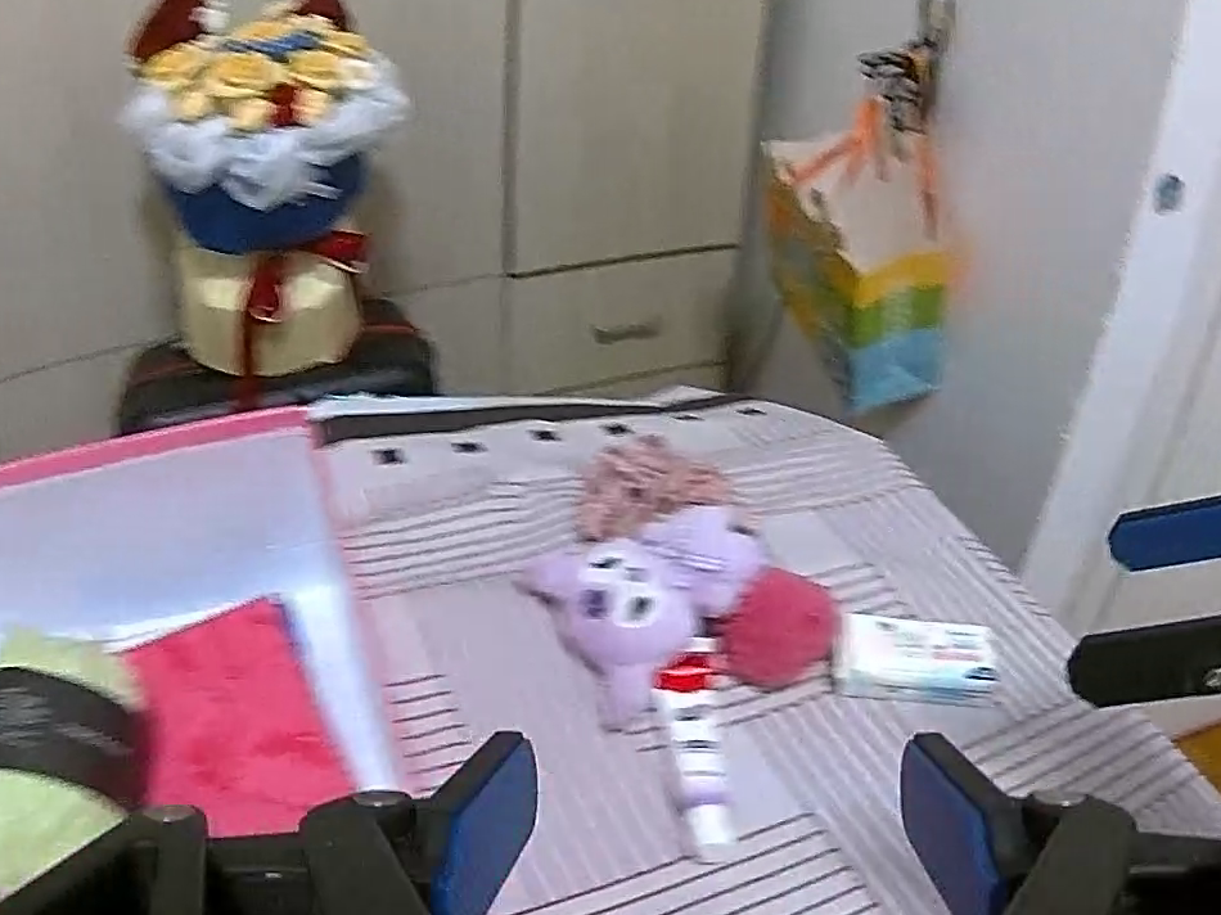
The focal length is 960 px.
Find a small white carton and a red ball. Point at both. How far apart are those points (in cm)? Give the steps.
Small white carton: pixel (918, 658), depth ≈ 47.2 cm
Red ball: pixel (783, 632), depth ≈ 45.8 cm
Gap in the image plane ≈ 7.1 cm
Depth gap = 47.2 − 45.8 = 1.4 cm
Total distance = √(gap in the image plane² + depth gap²) = √(7.1² + 1.4²) = 7.2 cm
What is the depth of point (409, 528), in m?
0.526
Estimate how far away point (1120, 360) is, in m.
0.803
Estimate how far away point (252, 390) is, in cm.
85.9
